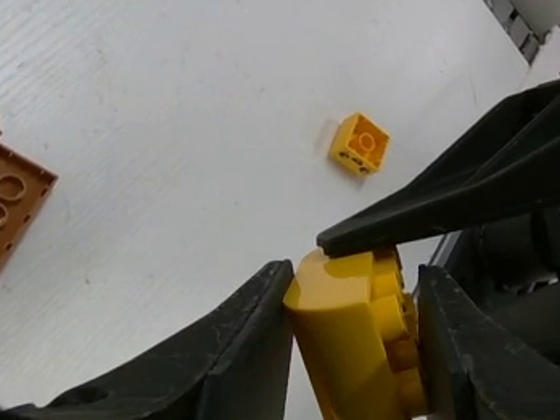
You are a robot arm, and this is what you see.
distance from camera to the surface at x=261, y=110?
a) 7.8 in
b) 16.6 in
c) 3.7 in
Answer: b)
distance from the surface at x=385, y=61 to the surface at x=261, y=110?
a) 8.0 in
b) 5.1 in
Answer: b)
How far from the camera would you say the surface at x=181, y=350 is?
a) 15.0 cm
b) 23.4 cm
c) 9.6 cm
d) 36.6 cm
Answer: c)
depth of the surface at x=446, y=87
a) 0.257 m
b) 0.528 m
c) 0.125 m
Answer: b)
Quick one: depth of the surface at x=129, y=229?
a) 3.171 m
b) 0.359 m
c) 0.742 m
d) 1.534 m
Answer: b)
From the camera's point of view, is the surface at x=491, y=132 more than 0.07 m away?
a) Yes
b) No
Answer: a)
